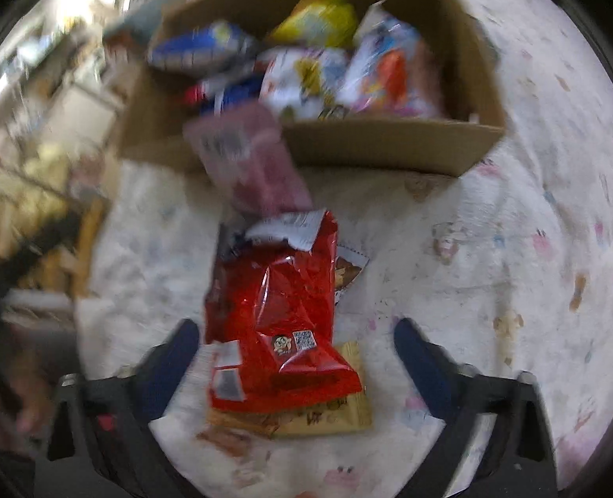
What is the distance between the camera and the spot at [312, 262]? The range from the camera to the spot at [312, 262] is 13.9 centimetres.
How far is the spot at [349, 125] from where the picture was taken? The z-distance from the camera to the spot at [349, 125] is 9.6 centimetres.
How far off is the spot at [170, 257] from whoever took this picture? The estimated depth of the spot at [170, 257] from the camera is 21.3 centimetres.
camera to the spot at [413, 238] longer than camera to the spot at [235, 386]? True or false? True
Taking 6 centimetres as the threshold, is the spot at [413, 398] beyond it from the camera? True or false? True
